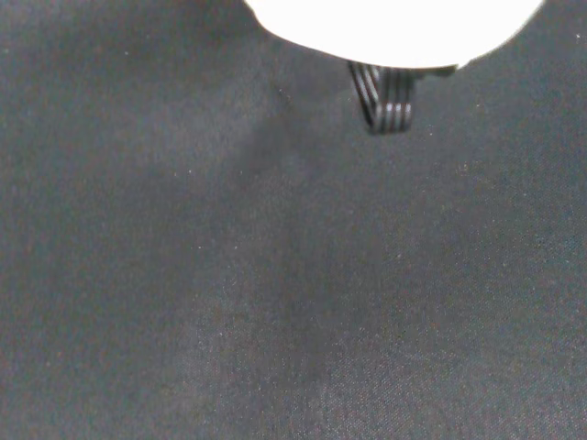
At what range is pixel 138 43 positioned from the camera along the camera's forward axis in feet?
0.767

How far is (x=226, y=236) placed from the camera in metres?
0.216

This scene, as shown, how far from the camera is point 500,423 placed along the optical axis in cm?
18.9

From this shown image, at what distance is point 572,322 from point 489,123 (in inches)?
2.93

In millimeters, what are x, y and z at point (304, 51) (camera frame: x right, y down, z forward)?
(3, -66, 220)

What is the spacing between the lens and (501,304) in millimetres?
194

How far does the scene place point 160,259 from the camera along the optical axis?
219 millimetres

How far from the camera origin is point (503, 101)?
0.203 meters

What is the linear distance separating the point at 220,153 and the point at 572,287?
0.136m

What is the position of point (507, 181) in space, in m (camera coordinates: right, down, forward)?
(0.075, -0.014, 0.200)

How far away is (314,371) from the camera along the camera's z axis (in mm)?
202

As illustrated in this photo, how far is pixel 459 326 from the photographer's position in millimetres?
195

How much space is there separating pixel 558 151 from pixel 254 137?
0.110 m

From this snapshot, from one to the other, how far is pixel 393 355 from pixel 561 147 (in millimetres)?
94

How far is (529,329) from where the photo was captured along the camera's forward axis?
0.191 metres

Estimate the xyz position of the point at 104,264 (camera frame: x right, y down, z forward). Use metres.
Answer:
(-0.076, 0.017, 0.223)

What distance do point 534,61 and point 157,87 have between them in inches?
5.69

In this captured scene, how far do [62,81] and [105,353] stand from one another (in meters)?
0.115
